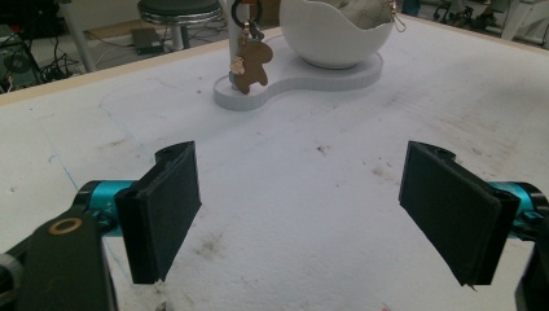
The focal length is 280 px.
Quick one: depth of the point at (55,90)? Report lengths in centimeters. approx. 30.5 centimeters
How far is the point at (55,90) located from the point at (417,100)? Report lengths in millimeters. approx. 410 millimeters
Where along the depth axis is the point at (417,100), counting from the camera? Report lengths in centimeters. approx. 33.1 centimeters
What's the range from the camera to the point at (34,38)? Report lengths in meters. approx. 2.018 meters
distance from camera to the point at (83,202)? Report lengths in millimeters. approx. 77 millimeters
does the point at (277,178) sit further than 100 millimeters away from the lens yes
